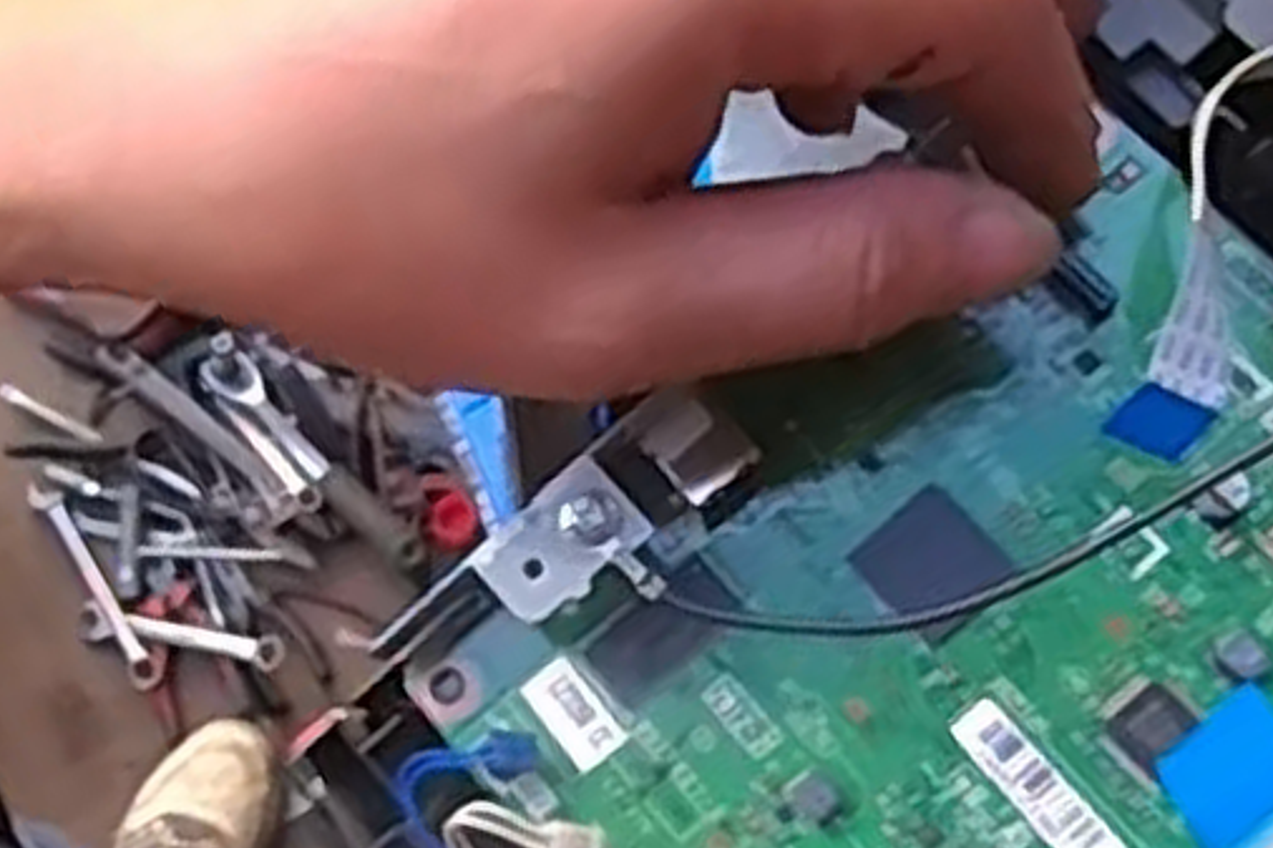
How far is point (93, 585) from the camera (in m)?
1.42
